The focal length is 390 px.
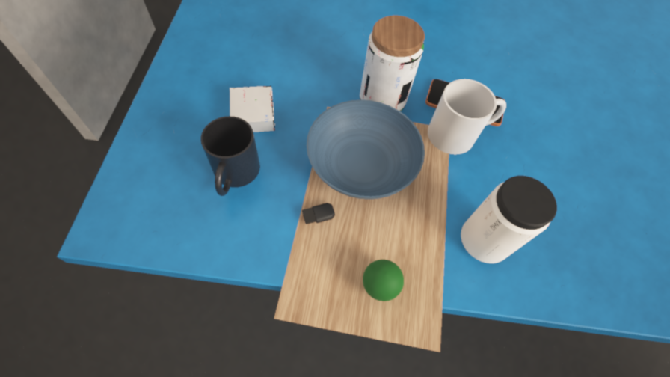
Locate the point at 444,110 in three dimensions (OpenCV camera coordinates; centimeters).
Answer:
(17.5, -12.5, 61.6)

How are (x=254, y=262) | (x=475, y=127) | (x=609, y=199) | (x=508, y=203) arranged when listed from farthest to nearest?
(x=609, y=199), (x=475, y=127), (x=254, y=262), (x=508, y=203)

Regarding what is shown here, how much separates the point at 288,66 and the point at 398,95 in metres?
0.237

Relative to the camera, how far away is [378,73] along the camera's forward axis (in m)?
0.621

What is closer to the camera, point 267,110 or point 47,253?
point 267,110

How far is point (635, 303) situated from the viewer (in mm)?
567

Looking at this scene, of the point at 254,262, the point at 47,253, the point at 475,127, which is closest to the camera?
the point at 254,262

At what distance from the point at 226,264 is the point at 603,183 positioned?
2.103ft

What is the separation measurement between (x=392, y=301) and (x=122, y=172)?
1.543 ft

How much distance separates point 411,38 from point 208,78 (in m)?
0.384

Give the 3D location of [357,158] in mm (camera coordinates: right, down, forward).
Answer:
(39, -50, 656)

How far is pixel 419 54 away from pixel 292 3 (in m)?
0.390

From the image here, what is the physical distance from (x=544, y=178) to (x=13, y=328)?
1.484m

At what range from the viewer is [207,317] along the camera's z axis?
1208 mm

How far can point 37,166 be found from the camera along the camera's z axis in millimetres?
1428

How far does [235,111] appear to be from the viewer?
0.658 m

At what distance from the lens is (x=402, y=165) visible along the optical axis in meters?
0.640

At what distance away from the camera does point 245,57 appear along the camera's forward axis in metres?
0.761

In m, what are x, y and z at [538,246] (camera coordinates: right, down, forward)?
(0.317, 0.090, 0.602)

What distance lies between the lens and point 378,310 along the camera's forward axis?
541mm

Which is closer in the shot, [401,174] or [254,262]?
[254,262]

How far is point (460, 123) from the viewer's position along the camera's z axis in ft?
1.993
